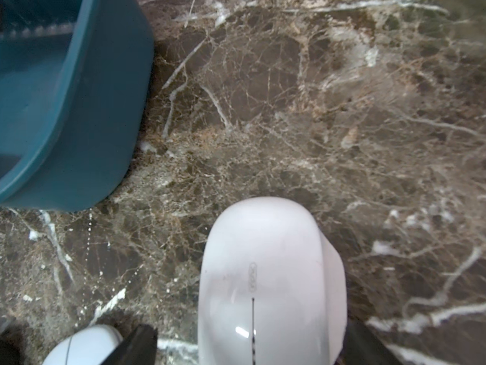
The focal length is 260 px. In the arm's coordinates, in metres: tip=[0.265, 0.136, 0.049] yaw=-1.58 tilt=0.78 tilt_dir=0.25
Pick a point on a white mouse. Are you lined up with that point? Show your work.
White mouse: at (271, 280)
Going straight down, the gripper lands at: (252, 335)
Gap right in the picture ≈ 0.008 m
Gap up in the picture ≈ 0.020 m
Picture right, in the arm's axes = (cos(yaw), sin(yaw)) = (cos(-1.58), sin(-1.58)) = (-0.009, -1.000)
Picture up, in the arm's axes = (-sin(yaw), cos(yaw)) = (1.000, -0.009)
Move = gap right · picture right + gap up · picture up = 0.008 · (-0.009, -1.000) + 0.020 · (1.000, -0.009) = (0.020, -0.008) m
Target = tip + move = (0.265, 0.136) + (0.020, -0.008) = (0.285, 0.128) m
Length of the move = √(0.020² + (-0.008)²) = 0.022 m
Lined up (within 0.02 m)? 0.022 ≥ 0.02, so no
